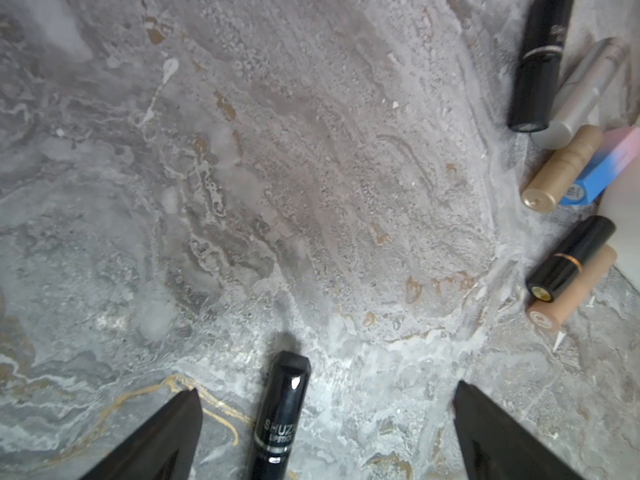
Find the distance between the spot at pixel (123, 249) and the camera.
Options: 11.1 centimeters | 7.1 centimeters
11.1 centimeters
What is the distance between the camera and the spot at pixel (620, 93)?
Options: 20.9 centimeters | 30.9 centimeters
20.9 centimeters
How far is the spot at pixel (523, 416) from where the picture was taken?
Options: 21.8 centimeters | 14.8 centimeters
21.8 centimeters
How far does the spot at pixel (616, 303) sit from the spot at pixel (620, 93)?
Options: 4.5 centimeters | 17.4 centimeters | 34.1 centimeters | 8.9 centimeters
17.4 centimeters
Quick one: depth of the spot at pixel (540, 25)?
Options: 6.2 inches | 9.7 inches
6.2 inches
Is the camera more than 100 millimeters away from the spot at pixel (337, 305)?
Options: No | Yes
Yes
